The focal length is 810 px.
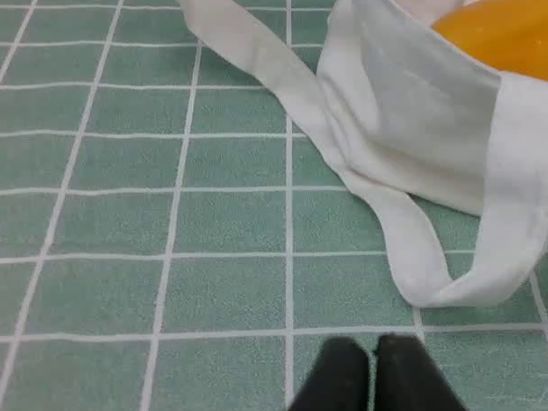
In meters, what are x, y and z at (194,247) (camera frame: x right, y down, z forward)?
(-0.031, 0.016, 0.324)

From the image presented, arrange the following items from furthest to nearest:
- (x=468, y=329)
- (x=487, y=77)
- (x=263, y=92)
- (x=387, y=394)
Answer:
(x=263, y=92)
(x=468, y=329)
(x=487, y=77)
(x=387, y=394)

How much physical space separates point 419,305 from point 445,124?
0.066m

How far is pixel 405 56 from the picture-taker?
27.5 centimetres

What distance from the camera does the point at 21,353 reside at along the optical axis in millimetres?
289

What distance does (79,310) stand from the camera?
0.993 ft

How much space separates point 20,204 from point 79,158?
0.112 ft

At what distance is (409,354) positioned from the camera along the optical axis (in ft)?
0.352

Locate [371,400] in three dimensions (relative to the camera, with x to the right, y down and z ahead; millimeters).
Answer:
(13, 25, 106)

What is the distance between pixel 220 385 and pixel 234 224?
0.076 m

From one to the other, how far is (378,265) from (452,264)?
29 millimetres

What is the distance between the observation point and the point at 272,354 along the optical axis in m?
0.286

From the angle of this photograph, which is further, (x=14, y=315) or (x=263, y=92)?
(x=263, y=92)

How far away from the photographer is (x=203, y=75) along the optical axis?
0.409m

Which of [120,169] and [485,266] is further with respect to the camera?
[120,169]

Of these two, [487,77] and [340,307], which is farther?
[340,307]

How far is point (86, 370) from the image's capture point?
284 millimetres

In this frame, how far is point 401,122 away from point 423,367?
0.677ft

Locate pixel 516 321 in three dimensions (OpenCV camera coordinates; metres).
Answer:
(0.089, 0.043, 0.294)

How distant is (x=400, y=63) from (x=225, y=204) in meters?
0.102

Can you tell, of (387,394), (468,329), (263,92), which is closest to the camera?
(387,394)

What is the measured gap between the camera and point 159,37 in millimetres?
436

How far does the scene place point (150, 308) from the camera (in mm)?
302
